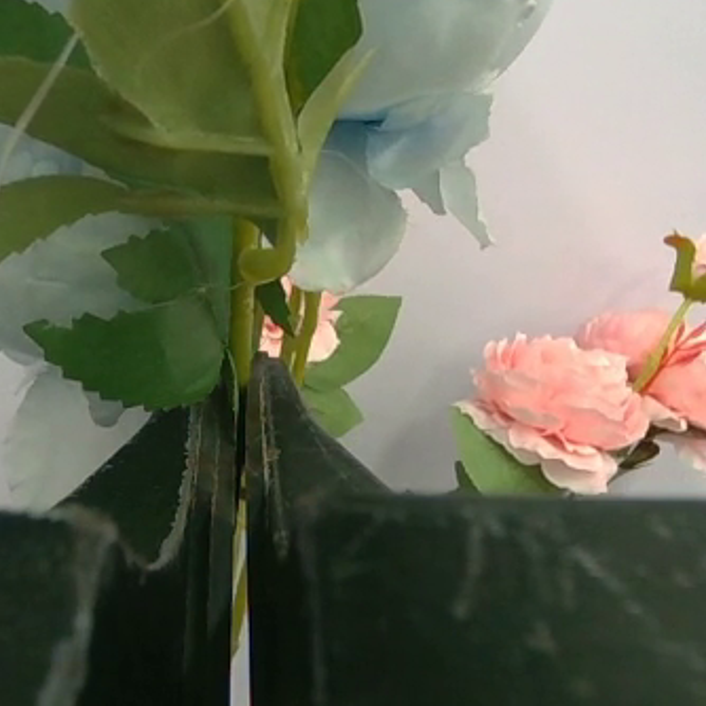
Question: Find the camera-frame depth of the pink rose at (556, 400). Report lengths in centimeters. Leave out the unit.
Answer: 31.2

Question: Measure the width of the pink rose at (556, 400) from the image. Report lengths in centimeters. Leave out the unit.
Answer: 6.3

